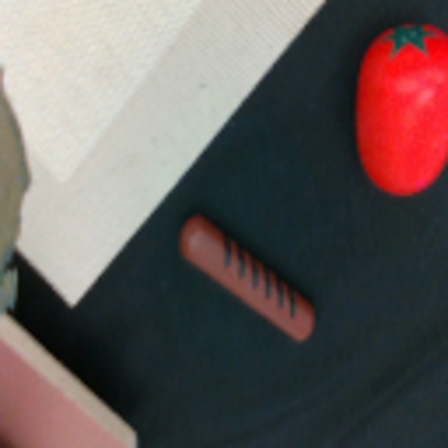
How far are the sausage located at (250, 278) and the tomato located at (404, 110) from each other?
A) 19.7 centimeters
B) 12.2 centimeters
B) 12.2 centimeters
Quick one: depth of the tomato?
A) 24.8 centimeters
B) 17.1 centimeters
A) 24.8 centimeters
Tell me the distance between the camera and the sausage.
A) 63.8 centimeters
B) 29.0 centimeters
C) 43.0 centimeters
B) 29.0 centimeters
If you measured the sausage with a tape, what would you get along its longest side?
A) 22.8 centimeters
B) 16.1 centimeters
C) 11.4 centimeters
C) 11.4 centimeters
